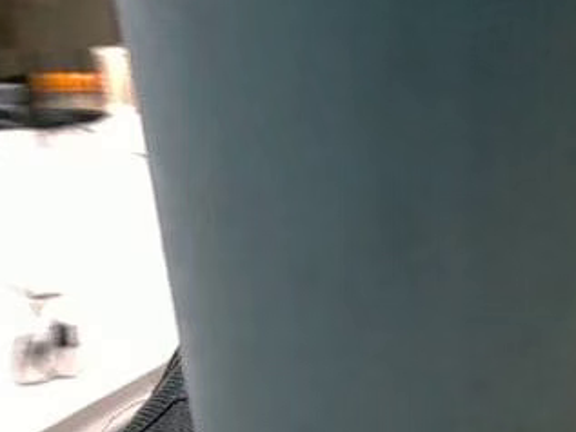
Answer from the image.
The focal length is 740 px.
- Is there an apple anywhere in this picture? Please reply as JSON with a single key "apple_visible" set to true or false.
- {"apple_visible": false}
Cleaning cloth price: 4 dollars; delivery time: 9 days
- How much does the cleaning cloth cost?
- The cleaning cloth costs 4 dollars.
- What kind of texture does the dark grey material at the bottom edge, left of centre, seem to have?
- Ribbed or woven
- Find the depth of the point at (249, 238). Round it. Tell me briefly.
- Estimated at 5 centimetres.
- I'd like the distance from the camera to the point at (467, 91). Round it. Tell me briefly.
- About 4 centimetres.
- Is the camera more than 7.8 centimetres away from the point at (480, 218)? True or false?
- false
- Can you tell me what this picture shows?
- A large, plain blue-grey surface blocks most of the view, with a bright white surface and a few blurry items visible on the left.
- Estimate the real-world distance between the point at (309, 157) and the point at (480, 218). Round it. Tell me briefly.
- Somewhere around 1 centimetre.
